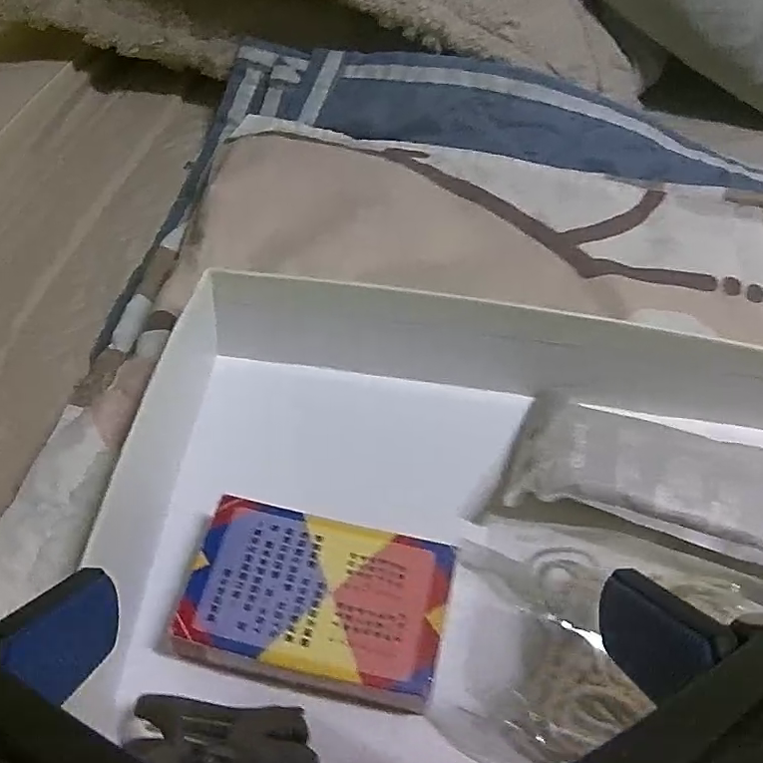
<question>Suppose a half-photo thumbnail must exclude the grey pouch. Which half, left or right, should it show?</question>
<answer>left</answer>
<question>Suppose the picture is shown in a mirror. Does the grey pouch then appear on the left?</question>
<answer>yes</answer>
